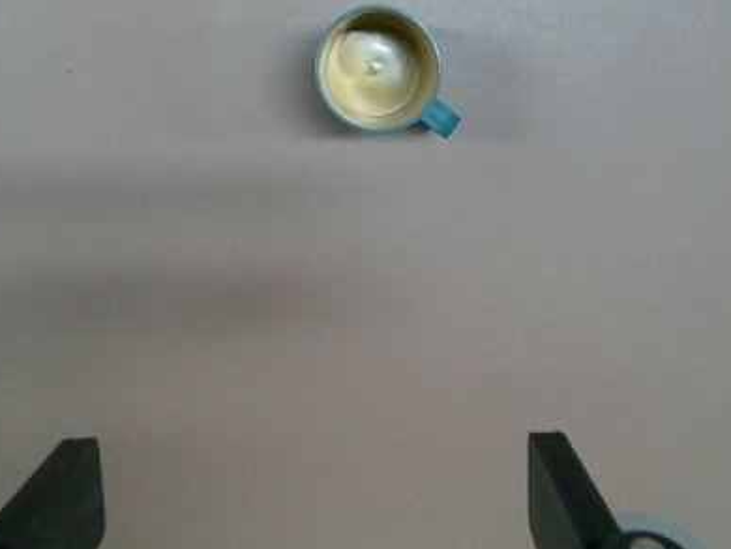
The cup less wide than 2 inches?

no

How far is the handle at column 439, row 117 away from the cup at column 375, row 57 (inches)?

2.8 inches

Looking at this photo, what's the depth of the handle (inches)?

21.3 inches

